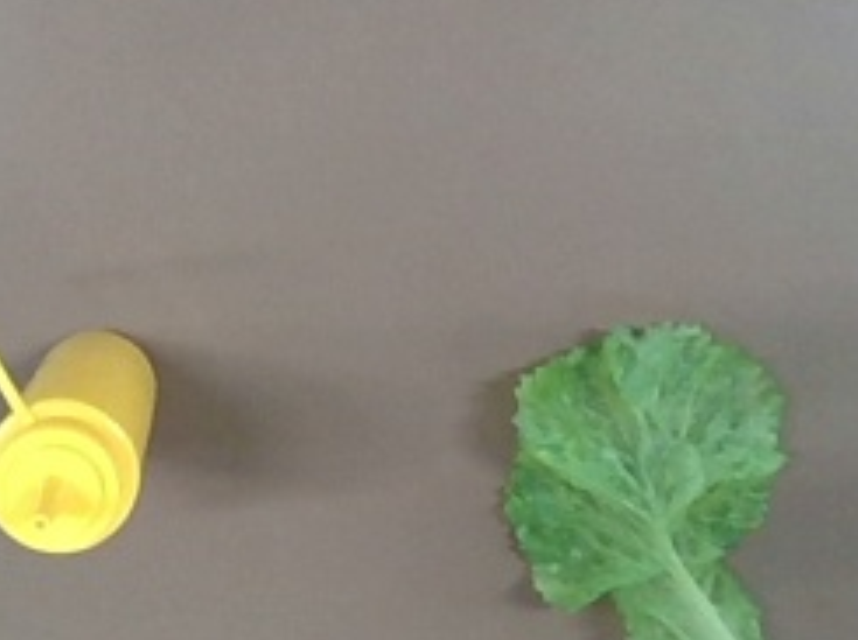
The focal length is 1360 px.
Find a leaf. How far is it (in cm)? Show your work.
Pixel: (649, 456)
Opposite edges: (518, 541), (759, 525)
Size in pixels = sqrt((759 - 518)**2 + (541 - 525)**2) = 242 px
Real size ~ 9.9 cm
Depth = focal length * real size / size in pixels = 1360 * 9.9 / 242 = 55.6 cm
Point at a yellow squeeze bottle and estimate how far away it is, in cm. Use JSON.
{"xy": [57, 473], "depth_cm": 39.4}
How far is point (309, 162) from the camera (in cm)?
53.8
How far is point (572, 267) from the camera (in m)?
0.544
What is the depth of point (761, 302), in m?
0.546
